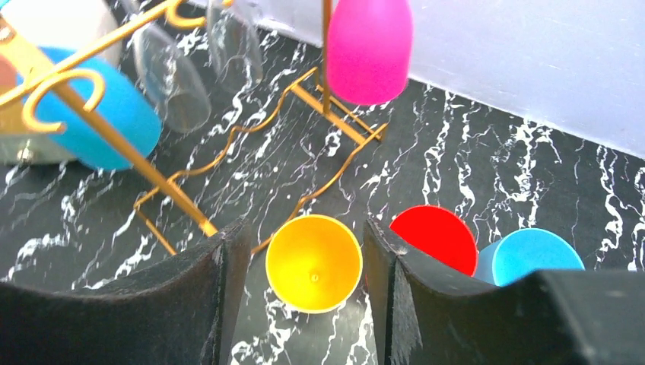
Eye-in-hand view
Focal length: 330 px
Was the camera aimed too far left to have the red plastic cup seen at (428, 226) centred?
yes
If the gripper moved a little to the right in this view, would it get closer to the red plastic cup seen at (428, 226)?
yes
